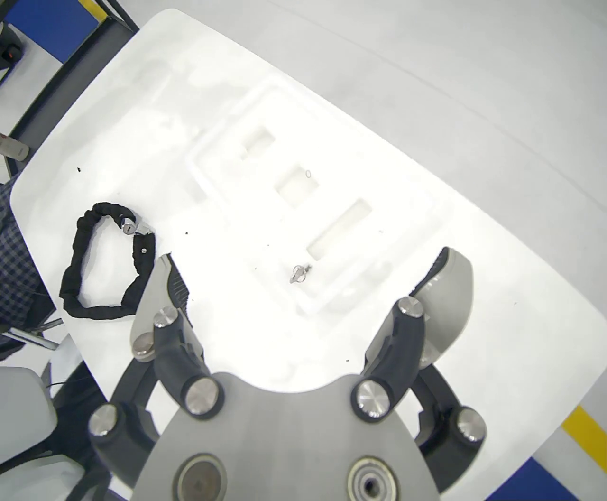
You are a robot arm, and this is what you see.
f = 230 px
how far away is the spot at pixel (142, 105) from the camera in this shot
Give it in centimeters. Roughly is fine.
43 cm
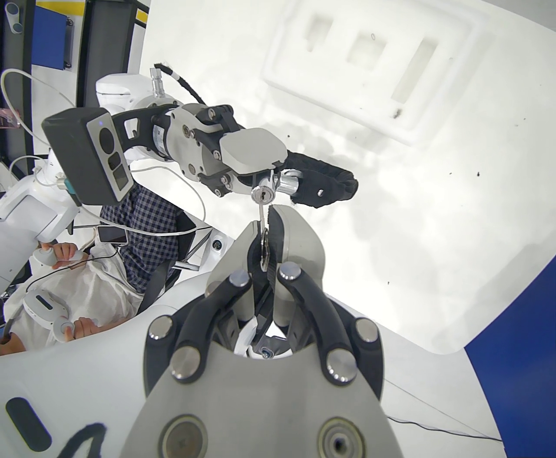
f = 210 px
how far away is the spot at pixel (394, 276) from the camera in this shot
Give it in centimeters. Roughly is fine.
43 cm
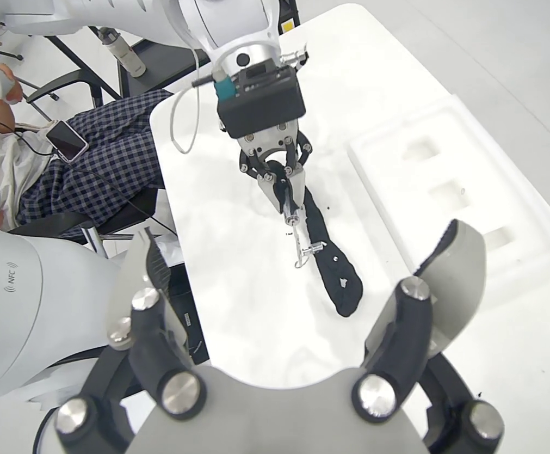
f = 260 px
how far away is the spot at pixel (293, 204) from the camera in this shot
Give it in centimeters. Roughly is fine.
31 cm
